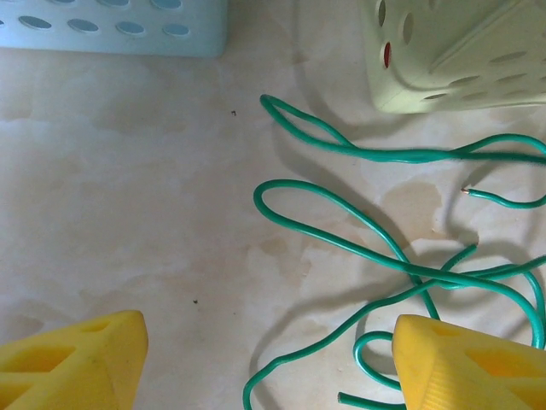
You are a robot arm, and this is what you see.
d(the beige marbled bench at <128, 213>, the spot at pixel <438, 120>) (millimetres) = 130
closest between the beige marbled bench at <128, 213> and the spot at pixel <90, 396> = spot at pixel <90, 396>
range to the spot at pixel <537, 92> (millimetres) = 115
the spot at pixel <505, 148> distance from viewpoint (millimetres) = 140
straight-line distance the spot at pixel <505, 148> to the spot at pixel <139, 142> (millimetres) = 150
camera depth of the spot at pixel <74, 370> (millimetres) = 62
range to the spot at pixel <491, 202> (millimetres) = 138
